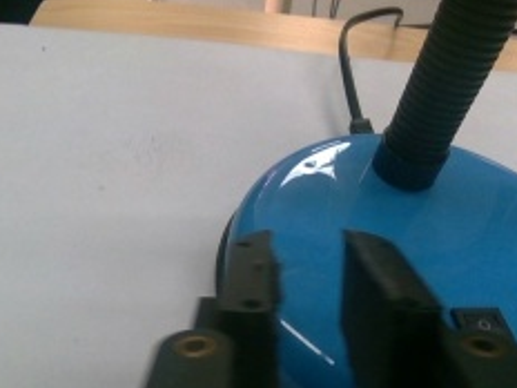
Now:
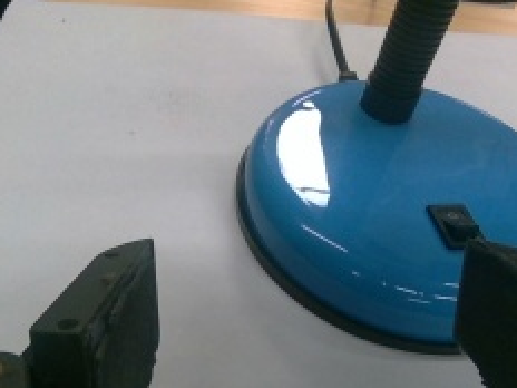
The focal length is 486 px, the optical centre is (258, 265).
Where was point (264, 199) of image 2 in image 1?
hidden
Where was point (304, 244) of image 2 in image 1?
[290, 358]
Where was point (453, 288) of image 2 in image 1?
out of view
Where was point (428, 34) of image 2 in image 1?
[459, 90]
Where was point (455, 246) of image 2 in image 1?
hidden
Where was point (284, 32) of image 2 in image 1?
[291, 66]
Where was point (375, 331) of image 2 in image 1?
out of view
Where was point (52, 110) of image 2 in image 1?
[12, 156]
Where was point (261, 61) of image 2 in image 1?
[263, 100]
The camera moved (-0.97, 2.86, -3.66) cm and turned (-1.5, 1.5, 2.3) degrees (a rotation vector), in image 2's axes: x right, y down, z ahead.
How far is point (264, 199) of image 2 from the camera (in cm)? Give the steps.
In image 1: hidden, so can't triangulate
Depth by eye ≈ 17.9 cm
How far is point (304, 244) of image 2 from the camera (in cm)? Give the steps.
In image 1: (290, 358)
Lens distortion: small
Corrected for the turn = (290, 358) rotated by (1.5, -1.5, -2.3) degrees = (281, 344)
Disparity in y = 344 − 244 = 100 px
Pixels from centre = 344 − 265 = 79 px
Depth = (focal length × move down − pixels from centre × move ahead) ÷ disparity = (486 × 2.86 − 79 × (-3.66)) ÷ 100 = (1389.96 − (-289.14)) ÷ 100 = 1679.1 ÷ 100 = 16.8 cm
